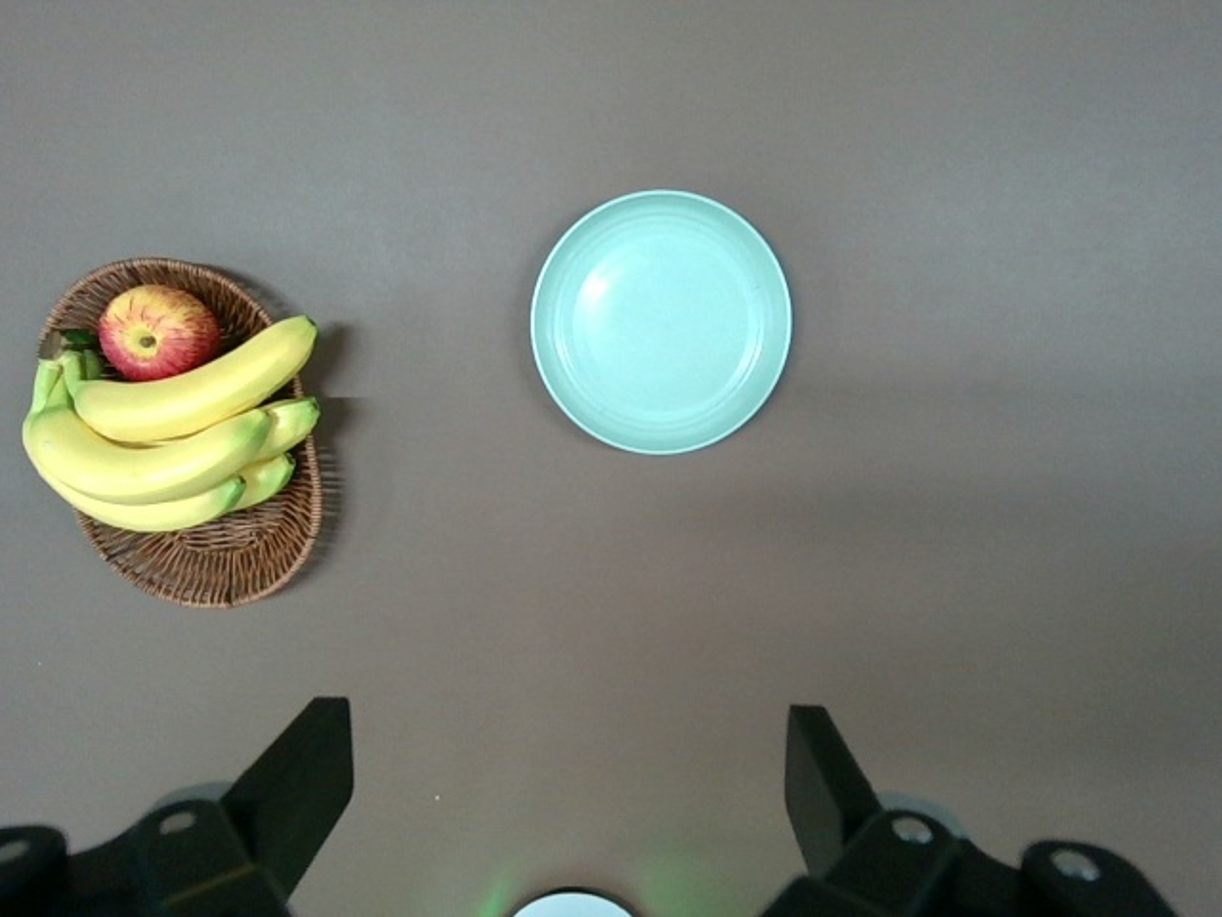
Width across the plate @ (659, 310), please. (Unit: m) 0.198 metres
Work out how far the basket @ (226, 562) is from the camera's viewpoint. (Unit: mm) 620 millimetres
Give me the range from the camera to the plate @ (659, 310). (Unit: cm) 57.9 centimetres
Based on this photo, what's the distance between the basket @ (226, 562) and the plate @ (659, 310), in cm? 41.8 centimetres
